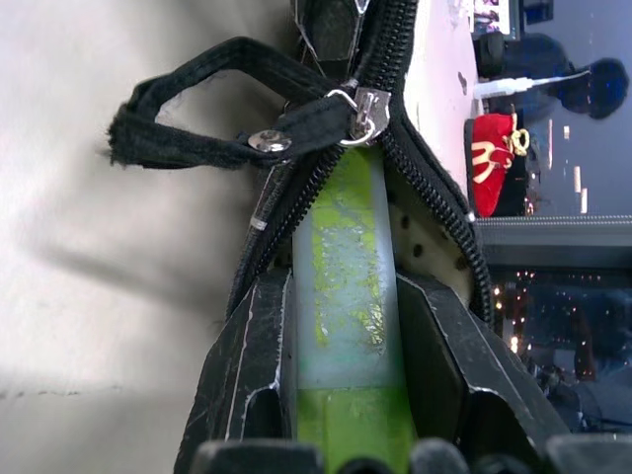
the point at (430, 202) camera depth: 0.09 m
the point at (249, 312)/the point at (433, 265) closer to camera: The point at (249, 312)
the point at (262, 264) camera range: 0.09 m
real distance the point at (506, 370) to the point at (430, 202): 0.04 m
